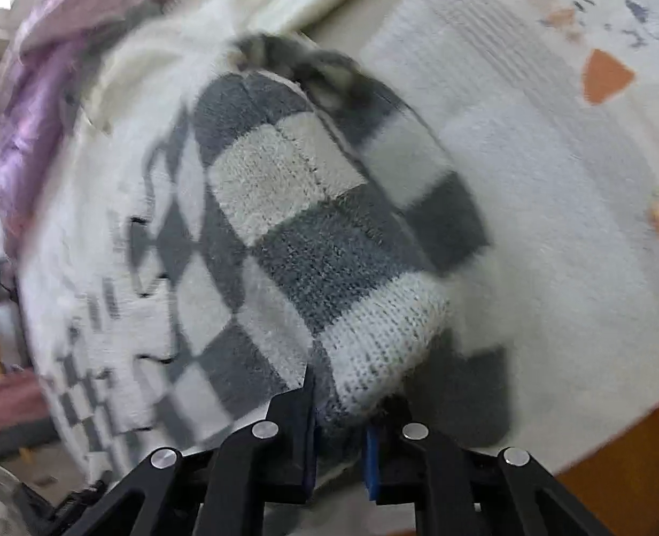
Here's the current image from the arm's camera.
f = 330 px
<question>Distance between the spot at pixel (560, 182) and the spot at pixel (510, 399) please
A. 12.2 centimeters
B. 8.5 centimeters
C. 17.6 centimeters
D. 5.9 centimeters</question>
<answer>C</answer>
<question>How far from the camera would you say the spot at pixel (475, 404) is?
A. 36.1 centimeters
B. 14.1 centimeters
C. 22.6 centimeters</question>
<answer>C</answer>
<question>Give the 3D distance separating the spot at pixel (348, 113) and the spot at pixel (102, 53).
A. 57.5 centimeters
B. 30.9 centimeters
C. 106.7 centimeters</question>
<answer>A</answer>
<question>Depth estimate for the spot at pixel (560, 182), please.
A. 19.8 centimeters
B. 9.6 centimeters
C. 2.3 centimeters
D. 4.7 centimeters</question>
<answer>A</answer>
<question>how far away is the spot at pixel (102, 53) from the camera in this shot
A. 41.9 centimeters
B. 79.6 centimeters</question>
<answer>A</answer>
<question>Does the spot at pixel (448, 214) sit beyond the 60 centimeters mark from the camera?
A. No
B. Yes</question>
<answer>A</answer>
